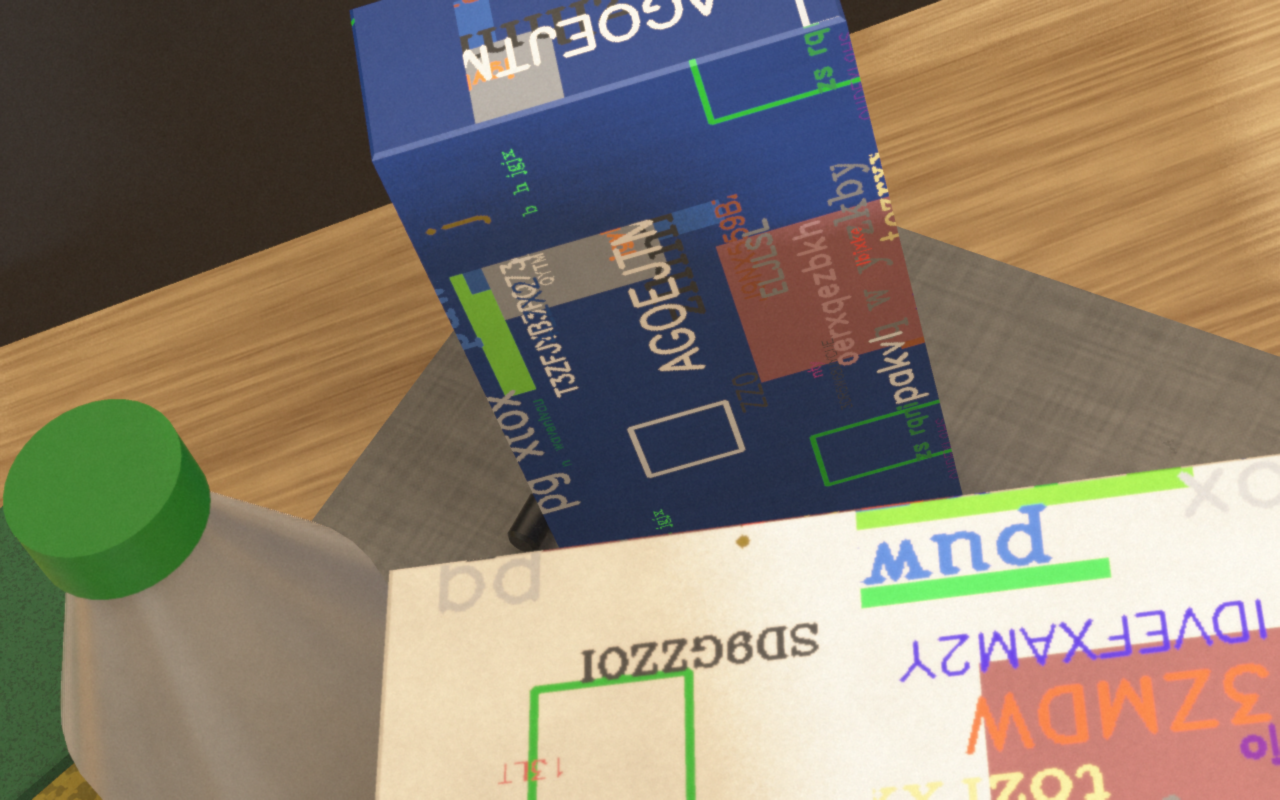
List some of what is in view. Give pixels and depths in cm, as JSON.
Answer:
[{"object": "box", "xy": [661, 253], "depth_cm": 50.2}]

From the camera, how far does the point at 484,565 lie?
34.2 centimetres

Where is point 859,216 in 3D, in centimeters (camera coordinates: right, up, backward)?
(4.2, 3.5, -50.3)

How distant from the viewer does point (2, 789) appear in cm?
59.9

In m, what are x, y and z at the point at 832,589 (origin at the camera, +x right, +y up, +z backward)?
(0.024, -0.024, -0.327)

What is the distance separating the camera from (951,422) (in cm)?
62.7

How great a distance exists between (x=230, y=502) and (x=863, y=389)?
156mm

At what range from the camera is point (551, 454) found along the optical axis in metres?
0.546

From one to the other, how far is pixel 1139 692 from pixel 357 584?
183 millimetres

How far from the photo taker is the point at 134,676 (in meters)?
0.432

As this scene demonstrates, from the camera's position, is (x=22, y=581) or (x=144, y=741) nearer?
(x=144, y=741)

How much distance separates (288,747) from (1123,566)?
0.174m

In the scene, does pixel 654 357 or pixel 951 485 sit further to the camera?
pixel 951 485

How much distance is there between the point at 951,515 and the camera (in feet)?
1.081

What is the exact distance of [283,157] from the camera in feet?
2.899

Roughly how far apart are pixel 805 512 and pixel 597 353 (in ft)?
0.259

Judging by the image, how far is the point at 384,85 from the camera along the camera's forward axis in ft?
1.568

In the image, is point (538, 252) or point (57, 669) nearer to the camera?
point (538, 252)
